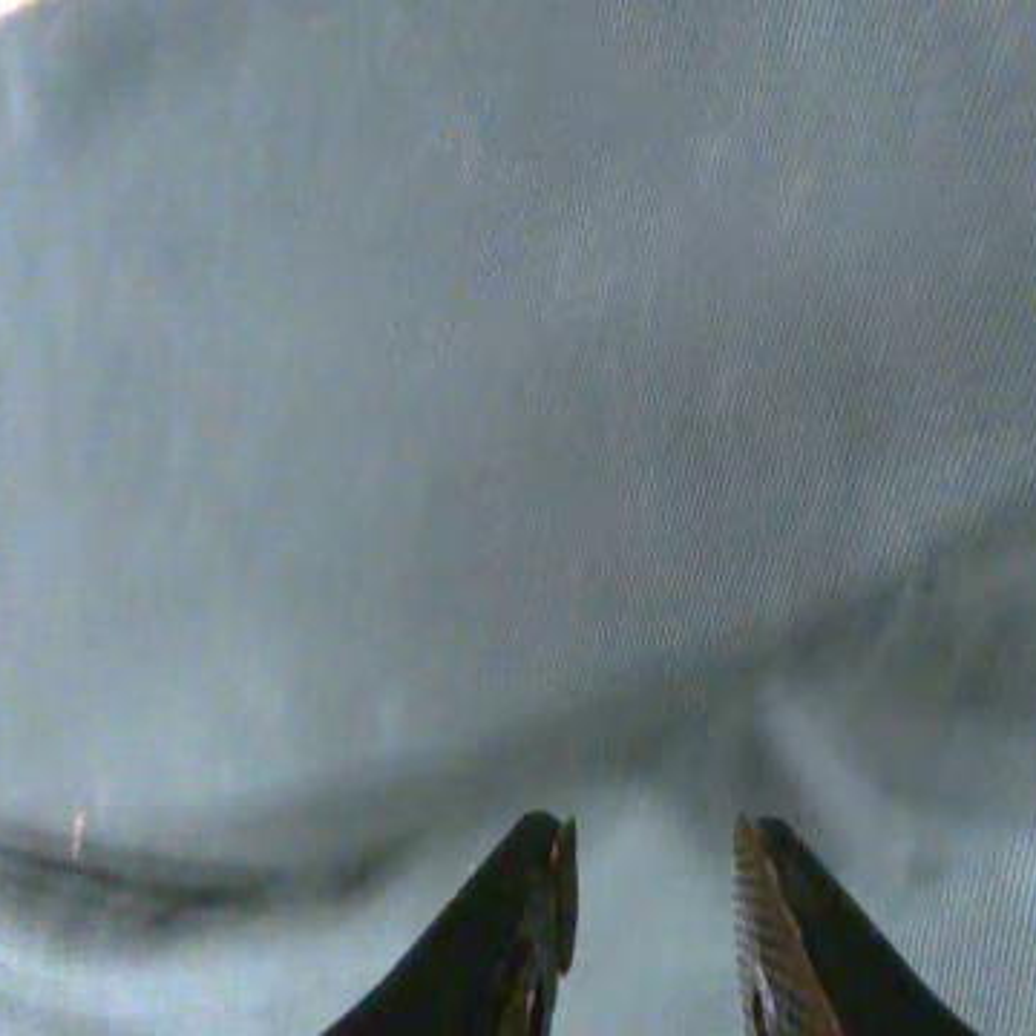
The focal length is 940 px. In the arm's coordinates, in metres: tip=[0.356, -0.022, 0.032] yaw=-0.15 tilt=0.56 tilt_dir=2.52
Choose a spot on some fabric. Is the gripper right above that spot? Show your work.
Fabric: pixel (646, 415)
Going straight down, the gripper lands at: (802, 712)
Offset right in the image ≈ -0.025 m
Offset up in the image ≈ 0.041 m
Image right, in the arm's axes = (cos(yaw), sin(yaw)) = (cos(-0.15), sin(-0.15)) = (0.989, -0.149)
Image up, in the arm's axes = (-sin(yaw), cos(yaw)) = (0.149, 0.989)
Move = offset right × image right + offset up × image up = -0.025 × (0.989, -0.149) + 0.041 × (0.149, 0.989) = (-0.019, 0.044) m
Target = tip + move = (0.356, -0.022) + (-0.019, 0.044) = (0.337, 0.022) m
Distance to move = √((-0.019)² + 0.044²) = 0.048 m
Lined up (within 0.02 m)? 0.048 ≥ 0.02, so no
